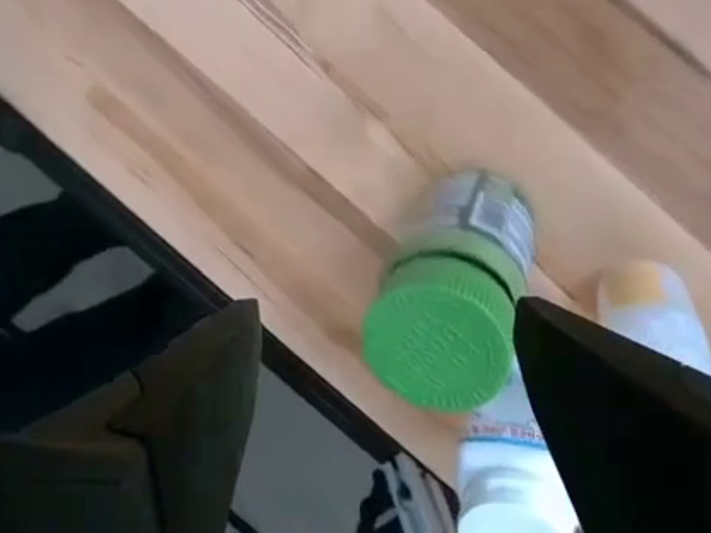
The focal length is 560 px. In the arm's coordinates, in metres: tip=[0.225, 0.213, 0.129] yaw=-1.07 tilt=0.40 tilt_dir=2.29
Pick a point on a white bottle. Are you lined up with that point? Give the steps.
White bottle: at (513, 456)
Where the gripper would land: (501, 137)
Offset right in the image ≈ 0.026 m
Offset up in the image ≈ -0.103 m
Image right, in the arm's axes = (cos(yaw), sin(yaw)) = (cos(-1.07), sin(-1.07)) = (0.480, -0.877)
Image up, in the arm's axes = (-sin(yaw), cos(yaw)) = (0.877, 0.480)
Move = offset right × image right + offset up × image up = 0.026 × (0.480, -0.877) + (-0.103) × (0.877, 0.480) = (-0.078, -0.072) m
Target = tip + move = (0.225, 0.213) + (-0.078, -0.072) = (0.147, 0.141) m
Distance to move = √((-0.078)² + (-0.072)²) = 0.106 m
Lined up (within 0.02 m)? 0.106 ≥ 0.02, so no
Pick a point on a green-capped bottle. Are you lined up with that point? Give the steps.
Green-capped bottle: at (444, 328)
Where the gripper would land: (501, 137)
Offset right in the image ≈ 0.001 m
Offset up in the image ≈ -0.032 m
Image right, in the arm's axes = (cos(yaw), sin(yaw)) = (cos(-1.07), sin(-1.07)) = (0.480, -0.877)
Image up, in the arm's axes = (-sin(yaw), cos(yaw)) = (0.877, 0.480)
Move = offset right × image right + offset up × image up = 0.001 × (0.480, -0.877) + (-0.032) × (0.877, 0.480) = (-0.028, -0.016) m
Target = tip + move = (0.225, 0.213) + (-0.028, -0.016) = (0.197, 0.197) m
Distance to move = √((-0.028)² + (-0.016)²) = 0.032 m
Lined up (within 0.02 m)? 0.032 ≥ 0.02, so no
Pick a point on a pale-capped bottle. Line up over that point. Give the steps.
Pale-capped bottle: at (650, 297)
Where the gripper would land: (501, 137)
Offset right in the image ≈ 0.064 m
Offset up in the image ≈ -0.051 m
Image right, in the arm's axes = (cos(yaw), sin(yaw)) = (cos(-1.07), sin(-1.07)) = (0.480, -0.877)
Image up, in the arm's axes = (-sin(yaw), cos(yaw)) = (0.877, 0.480)
Move = offset right × image right + offset up × image up = 0.064 × (0.480, -0.877) + (-0.051) × (0.877, 0.480) = (-0.014, -0.081) m
Target = tip + move = (0.225, 0.213) + (-0.014, -0.081) = (0.211, 0.132) m
Distance to move = √((-0.014)² + (-0.081)²) = 0.082 m
Lined up already (within 0.02 m)? 0.082 ≥ 0.02, so no
